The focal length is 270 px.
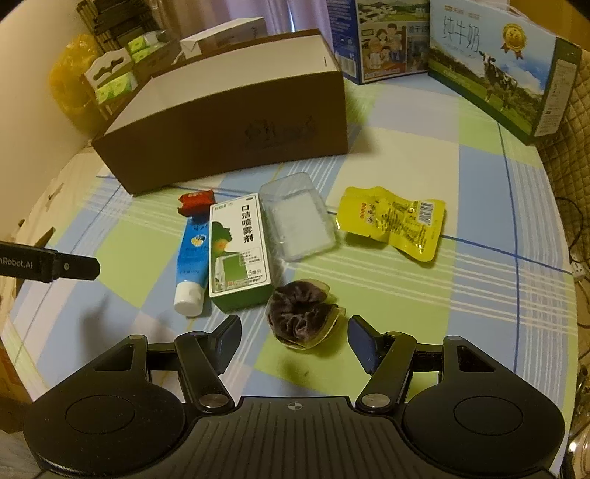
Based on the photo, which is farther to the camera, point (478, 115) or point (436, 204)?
point (478, 115)

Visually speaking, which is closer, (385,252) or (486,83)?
(385,252)

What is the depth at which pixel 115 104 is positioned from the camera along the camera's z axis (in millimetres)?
1014

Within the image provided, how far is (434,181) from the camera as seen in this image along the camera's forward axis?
0.292m

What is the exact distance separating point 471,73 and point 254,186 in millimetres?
439

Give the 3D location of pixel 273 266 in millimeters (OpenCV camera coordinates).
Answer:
(-18, 10, 247)

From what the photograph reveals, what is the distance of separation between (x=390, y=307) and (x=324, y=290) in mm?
64

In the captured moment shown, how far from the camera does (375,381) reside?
2.59 inches

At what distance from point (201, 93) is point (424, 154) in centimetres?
43.9

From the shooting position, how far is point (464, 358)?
0.073 meters

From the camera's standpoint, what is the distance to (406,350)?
81 millimetres

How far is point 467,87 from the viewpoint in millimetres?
367

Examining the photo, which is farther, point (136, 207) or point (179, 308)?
point (136, 207)

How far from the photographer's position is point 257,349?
223 millimetres

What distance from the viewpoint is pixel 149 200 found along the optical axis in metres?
0.370

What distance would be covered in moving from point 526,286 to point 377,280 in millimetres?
163

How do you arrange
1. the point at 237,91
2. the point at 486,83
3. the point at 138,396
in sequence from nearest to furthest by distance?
the point at 138,396 → the point at 237,91 → the point at 486,83

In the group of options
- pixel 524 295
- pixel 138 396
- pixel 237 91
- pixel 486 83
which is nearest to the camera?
pixel 138 396

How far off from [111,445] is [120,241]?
1.201 ft

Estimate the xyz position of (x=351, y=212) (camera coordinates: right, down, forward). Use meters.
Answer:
(0.055, -0.040, 0.255)

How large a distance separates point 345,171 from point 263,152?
0.106 metres

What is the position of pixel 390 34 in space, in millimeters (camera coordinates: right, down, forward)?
(180, -411, 369)

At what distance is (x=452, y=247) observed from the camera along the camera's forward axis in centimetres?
24.3
